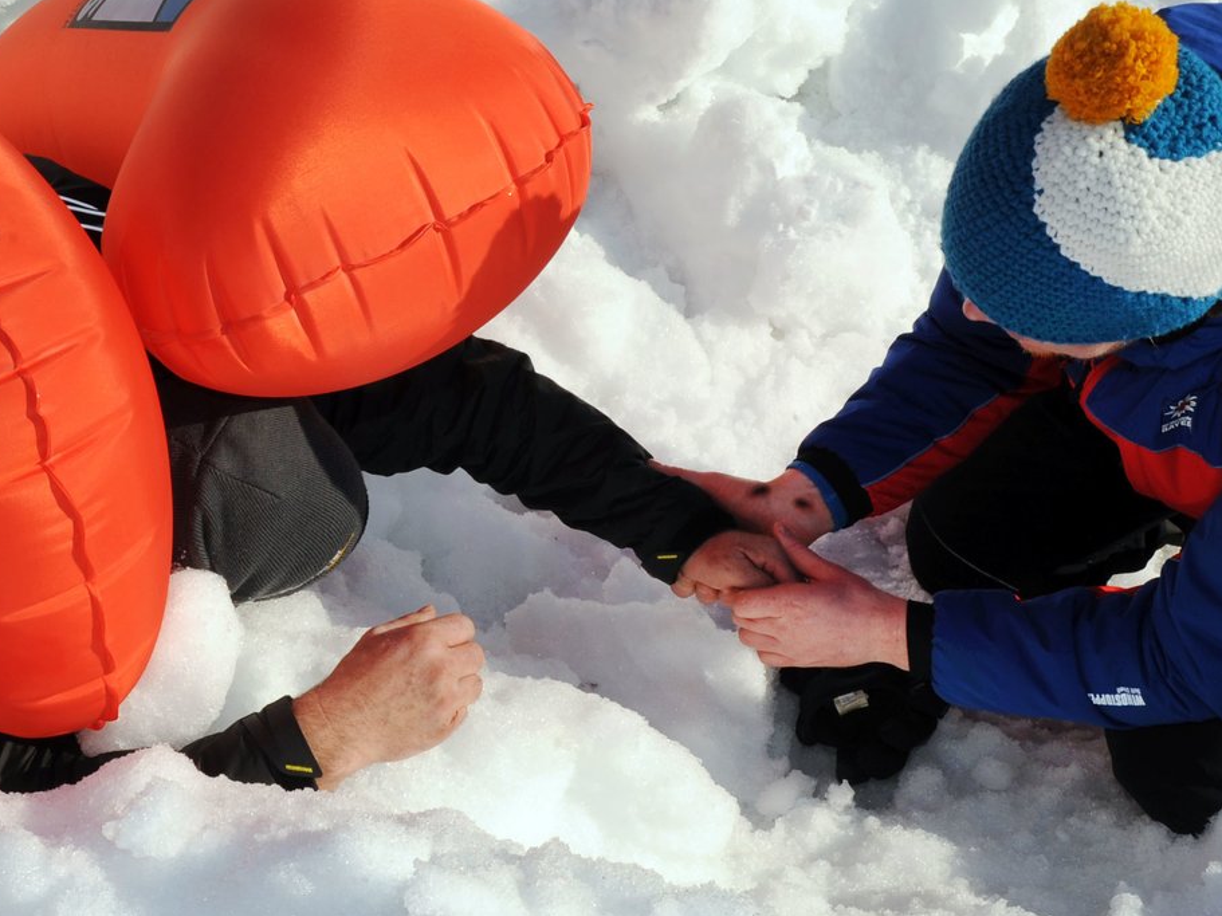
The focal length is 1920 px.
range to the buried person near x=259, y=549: 1.73 m
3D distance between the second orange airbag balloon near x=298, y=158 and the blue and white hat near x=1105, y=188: 0.61 m
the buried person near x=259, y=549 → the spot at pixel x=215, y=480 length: 0.08 m
